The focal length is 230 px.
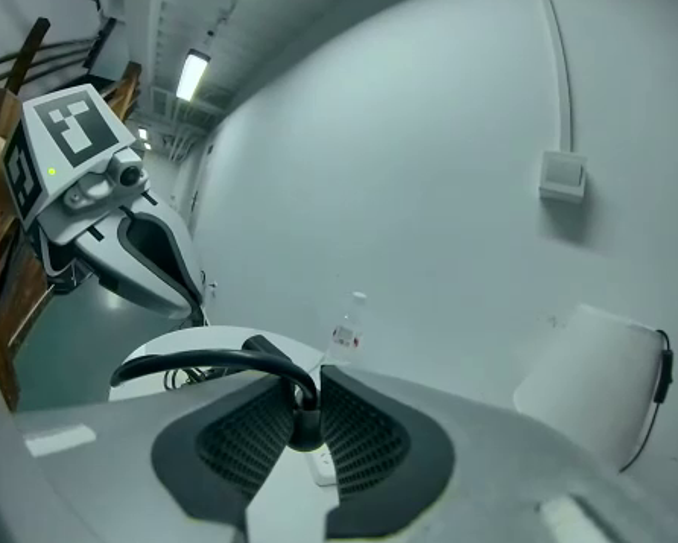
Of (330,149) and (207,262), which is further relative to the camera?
(207,262)

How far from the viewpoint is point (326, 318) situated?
30.07 inches

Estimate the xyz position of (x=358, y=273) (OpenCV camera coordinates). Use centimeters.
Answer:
(5.7, 0.5, 68.8)

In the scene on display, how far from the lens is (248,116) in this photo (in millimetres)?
1669

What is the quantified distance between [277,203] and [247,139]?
981 mm

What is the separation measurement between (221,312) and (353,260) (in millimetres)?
1229

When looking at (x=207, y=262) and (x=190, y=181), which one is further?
(x=190, y=181)

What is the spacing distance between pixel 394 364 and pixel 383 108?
777mm

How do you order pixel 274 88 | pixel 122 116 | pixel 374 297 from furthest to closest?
pixel 122 116, pixel 274 88, pixel 374 297

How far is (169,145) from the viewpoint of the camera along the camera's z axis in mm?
3574

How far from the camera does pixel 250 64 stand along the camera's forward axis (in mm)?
1735

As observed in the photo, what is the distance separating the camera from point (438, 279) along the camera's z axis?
51.9cm

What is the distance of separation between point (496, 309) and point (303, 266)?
2.136ft

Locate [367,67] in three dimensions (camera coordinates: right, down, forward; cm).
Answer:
(13.2, -80.0, 72.1)

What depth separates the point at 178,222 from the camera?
0.587 ft

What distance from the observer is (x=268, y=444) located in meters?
0.087

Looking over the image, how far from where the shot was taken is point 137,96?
206.5 centimetres

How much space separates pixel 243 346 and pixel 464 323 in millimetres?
478

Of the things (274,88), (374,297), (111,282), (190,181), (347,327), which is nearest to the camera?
(111,282)

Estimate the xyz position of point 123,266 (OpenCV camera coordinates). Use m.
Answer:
(-0.135, -0.001, 0.110)

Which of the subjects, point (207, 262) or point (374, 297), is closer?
point (374, 297)

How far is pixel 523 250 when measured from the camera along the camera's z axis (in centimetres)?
39.7

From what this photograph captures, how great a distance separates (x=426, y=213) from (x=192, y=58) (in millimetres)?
2259
